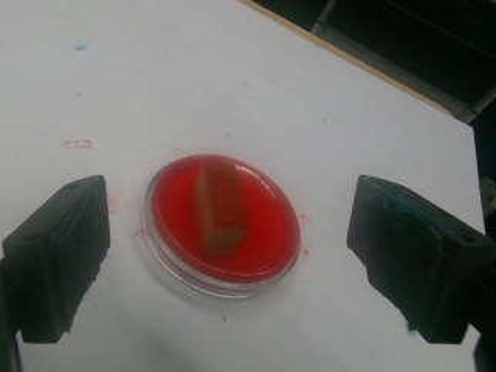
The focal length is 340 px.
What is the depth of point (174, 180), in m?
0.169
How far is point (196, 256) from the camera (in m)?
0.141
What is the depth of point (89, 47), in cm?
25.3
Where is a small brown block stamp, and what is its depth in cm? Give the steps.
Position in the image: (220, 205)
Edge pixels: (221, 163), (221, 254)
Span in pixels = 254 − 163 = 91 px
Actual span ≈ 4.0 cm
Depth = focal length × actual span ÷ span in pixels = 340 × 4.0 ÷ 91 = 14.9 cm
